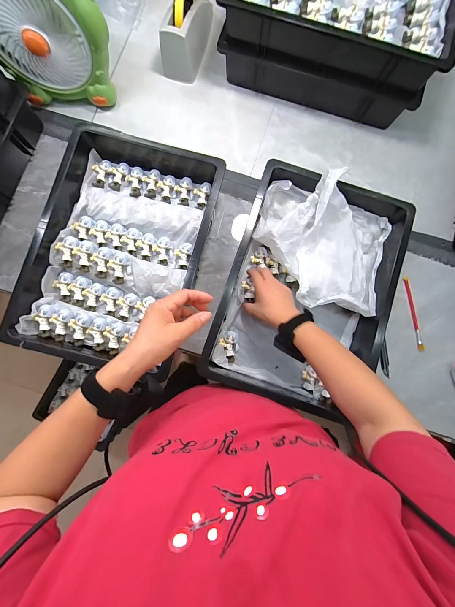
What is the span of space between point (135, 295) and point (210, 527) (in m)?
0.435

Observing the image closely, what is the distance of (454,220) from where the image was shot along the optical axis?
58.6 cm

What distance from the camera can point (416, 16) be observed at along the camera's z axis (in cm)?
53.7

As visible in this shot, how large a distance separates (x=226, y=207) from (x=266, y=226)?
113 mm

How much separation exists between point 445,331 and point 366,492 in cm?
49.2

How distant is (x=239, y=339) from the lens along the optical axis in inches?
22.04

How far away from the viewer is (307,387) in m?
0.538

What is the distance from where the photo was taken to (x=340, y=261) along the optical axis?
52.5 cm

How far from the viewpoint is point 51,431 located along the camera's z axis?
283 millimetres

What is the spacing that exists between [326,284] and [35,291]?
58.3cm

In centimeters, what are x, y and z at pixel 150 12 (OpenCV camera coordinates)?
(-19.8, -74.2, 66.3)

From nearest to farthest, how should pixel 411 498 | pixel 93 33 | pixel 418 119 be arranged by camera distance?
pixel 411 498 < pixel 93 33 < pixel 418 119

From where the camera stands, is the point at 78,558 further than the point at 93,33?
No

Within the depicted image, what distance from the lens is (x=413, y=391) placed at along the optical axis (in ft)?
1.783

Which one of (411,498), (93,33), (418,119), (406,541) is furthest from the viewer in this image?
(418,119)

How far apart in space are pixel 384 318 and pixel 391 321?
98 mm

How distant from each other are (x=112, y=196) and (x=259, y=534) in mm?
611

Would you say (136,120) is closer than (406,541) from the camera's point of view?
No

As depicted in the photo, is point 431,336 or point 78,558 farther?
point 431,336

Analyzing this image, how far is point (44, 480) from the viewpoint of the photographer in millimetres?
271

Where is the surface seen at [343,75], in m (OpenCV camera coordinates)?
(0.231, -0.454, 0.519)

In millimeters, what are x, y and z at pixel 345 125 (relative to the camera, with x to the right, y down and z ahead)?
(286, -434, 635)

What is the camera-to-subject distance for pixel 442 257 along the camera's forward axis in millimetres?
585
